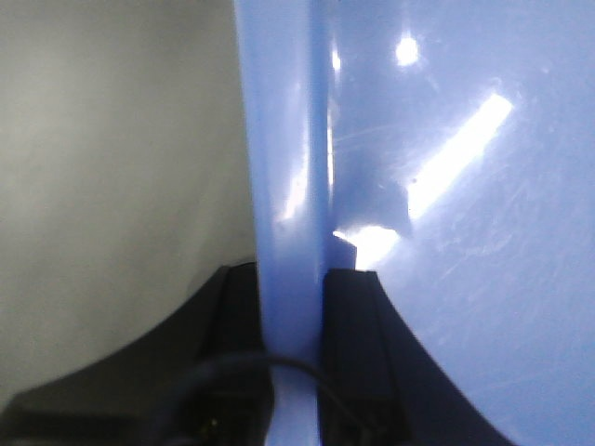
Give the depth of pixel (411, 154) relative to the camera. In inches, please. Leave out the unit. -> 5.4
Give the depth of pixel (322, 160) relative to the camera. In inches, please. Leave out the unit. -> 4.7
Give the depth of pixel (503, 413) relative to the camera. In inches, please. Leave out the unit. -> 6.2
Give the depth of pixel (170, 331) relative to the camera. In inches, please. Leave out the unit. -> 3.2
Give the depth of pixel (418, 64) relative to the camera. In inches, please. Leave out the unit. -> 5.1
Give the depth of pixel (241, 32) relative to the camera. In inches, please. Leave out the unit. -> 3.3
